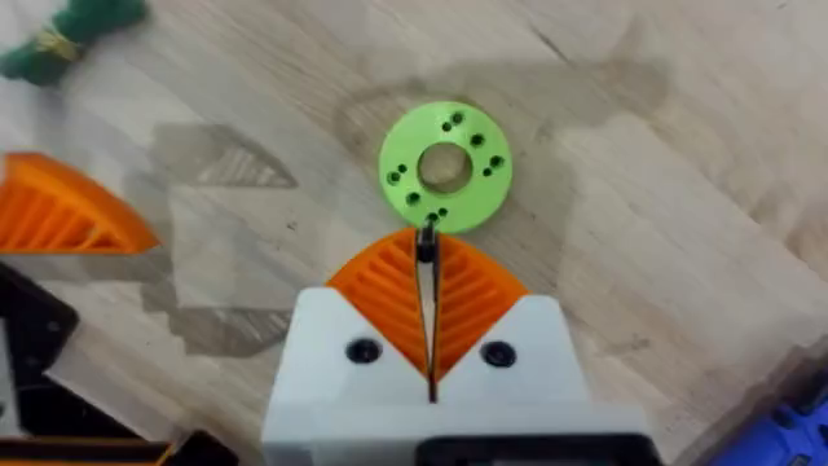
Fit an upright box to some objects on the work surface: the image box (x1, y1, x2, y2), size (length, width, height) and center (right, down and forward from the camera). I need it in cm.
light green plastic ring: [379, 101, 512, 233], [8.6, 8.3, 1.9], [2.1, -4.5, 31.9] cm

